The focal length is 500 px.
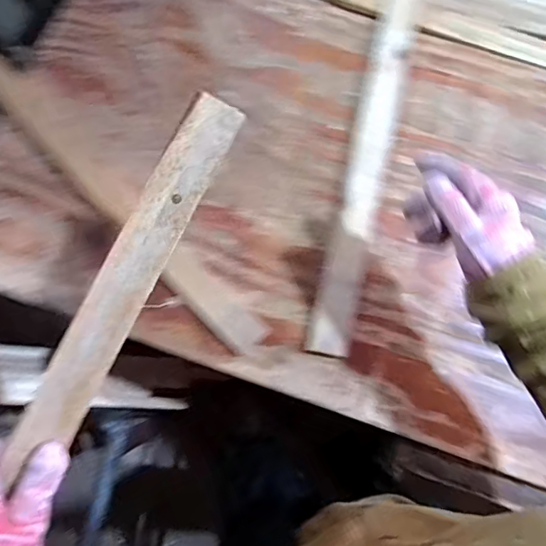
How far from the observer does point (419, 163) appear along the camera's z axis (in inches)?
17.53

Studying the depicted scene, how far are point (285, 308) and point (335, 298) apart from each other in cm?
6.0

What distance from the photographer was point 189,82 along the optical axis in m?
0.64

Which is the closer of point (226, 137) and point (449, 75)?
point (226, 137)

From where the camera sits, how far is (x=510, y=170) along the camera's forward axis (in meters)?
0.60

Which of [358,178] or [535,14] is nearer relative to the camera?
[358,178]

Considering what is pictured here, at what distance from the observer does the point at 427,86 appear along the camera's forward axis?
0.63 metres

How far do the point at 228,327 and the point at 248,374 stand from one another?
5.7 cm

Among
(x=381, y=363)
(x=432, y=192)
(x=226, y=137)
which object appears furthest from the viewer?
(x=381, y=363)

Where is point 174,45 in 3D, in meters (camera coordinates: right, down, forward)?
(-0.133, -0.306, 0.646)

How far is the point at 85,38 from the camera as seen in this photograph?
0.65m

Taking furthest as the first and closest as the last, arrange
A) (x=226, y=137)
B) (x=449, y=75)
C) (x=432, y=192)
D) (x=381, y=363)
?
(x=449, y=75)
(x=381, y=363)
(x=432, y=192)
(x=226, y=137)

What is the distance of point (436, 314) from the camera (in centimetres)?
58.0

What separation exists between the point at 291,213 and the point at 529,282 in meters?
0.29

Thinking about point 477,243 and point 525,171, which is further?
point 525,171

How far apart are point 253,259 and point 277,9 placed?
1.149 ft

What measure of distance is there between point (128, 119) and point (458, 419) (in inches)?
21.02

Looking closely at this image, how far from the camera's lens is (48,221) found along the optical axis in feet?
1.99

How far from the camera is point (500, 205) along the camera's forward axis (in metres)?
0.39

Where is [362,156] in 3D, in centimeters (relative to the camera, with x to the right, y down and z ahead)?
(11.3, -14.5, 60.3)

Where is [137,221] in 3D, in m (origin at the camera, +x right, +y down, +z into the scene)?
(-0.099, -0.039, 0.369)

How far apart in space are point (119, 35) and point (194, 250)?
0.32 meters

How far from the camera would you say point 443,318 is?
0.58m
